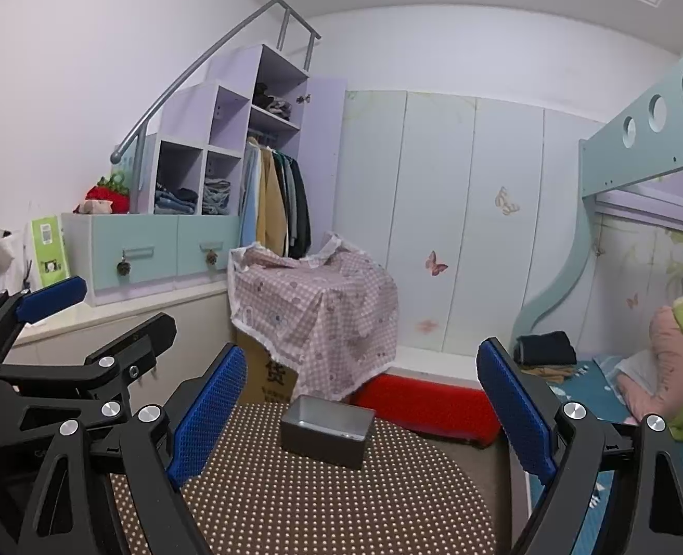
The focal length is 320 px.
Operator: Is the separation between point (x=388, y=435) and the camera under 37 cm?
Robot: no
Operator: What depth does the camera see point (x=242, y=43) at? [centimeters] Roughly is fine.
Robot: 160 cm
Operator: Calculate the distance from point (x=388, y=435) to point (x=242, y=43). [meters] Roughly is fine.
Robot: 2.20 m
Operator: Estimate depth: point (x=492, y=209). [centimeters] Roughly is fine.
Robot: 154 cm
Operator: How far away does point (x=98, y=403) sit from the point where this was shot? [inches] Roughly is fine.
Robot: 3 in
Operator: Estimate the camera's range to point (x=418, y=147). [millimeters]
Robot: 1645 mm
